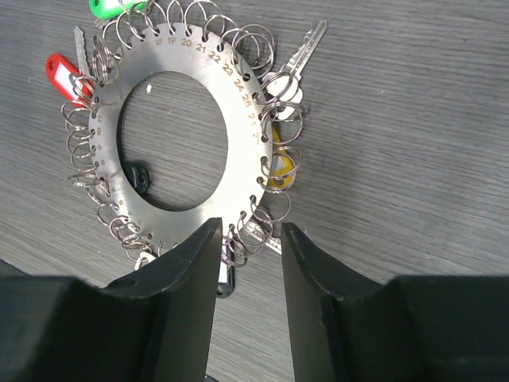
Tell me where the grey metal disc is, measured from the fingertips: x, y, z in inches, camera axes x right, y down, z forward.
(-1.6, -3.9, 1.3)
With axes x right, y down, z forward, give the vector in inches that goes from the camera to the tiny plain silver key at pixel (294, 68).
(0.8, -2.5, 6.4)
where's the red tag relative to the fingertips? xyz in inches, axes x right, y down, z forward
(-5.4, -4.1, 2.8)
